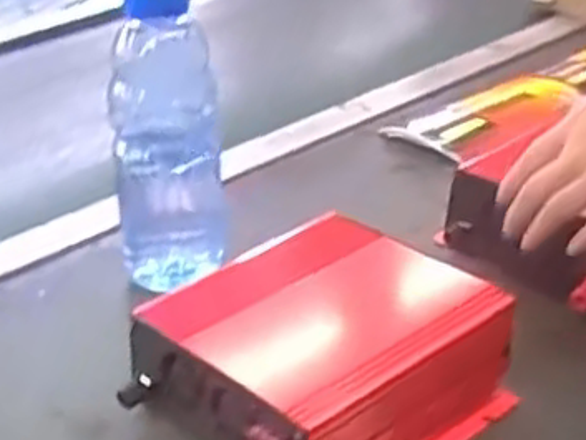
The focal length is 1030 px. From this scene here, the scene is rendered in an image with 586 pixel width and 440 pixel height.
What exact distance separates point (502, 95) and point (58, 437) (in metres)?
0.54

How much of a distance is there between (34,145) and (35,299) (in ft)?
0.91

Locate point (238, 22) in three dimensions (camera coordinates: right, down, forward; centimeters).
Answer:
(-7.5, -26.1, 139.6)

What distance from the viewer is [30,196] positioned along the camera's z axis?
0.90m

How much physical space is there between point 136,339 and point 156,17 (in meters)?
0.20

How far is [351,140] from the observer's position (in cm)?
89.6

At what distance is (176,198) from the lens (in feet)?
2.26

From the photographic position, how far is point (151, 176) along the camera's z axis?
67.2 cm

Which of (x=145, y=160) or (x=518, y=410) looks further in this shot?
(x=145, y=160)

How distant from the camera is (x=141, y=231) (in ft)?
2.28

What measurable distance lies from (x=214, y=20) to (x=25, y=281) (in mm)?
738

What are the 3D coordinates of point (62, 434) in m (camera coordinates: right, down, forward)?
(-0.131, 0.121, 0.568)

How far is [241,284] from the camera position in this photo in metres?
0.61

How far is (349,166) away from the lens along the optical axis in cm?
85.7

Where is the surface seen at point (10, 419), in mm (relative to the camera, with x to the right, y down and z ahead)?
(-162, 114, 574)

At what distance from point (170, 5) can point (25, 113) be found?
1.297 feet

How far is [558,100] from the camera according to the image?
942 mm

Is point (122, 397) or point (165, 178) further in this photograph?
point (165, 178)

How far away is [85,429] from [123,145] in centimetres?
18.8

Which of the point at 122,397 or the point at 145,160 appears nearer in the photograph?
the point at 122,397

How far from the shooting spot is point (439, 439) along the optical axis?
0.58 m
